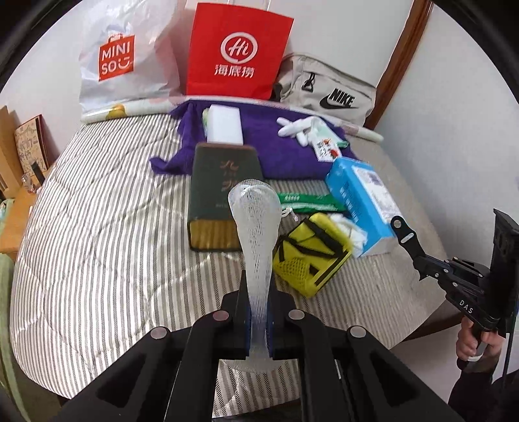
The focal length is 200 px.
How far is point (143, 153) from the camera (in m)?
0.280
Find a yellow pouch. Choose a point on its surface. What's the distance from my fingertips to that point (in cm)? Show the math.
Where the fingertips would meet: pixel (256, 277), depth ≈ 13.1 cm
Yellow pouch: pixel (312, 252), depth ≈ 22.9 cm
Ahead = object depth − fingertip depth = 22.9 − 13.1 = 9.8 cm
Right of the fingertips ≈ 6.7 cm
Down from the fingertips ≈ -0.3 cm
Straight-line distance = √(ahead² + right² + down²) = √(9.8² + 6.7² + (-0.3)²) = 11.9 cm
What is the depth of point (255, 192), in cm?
11.2
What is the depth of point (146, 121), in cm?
33.6
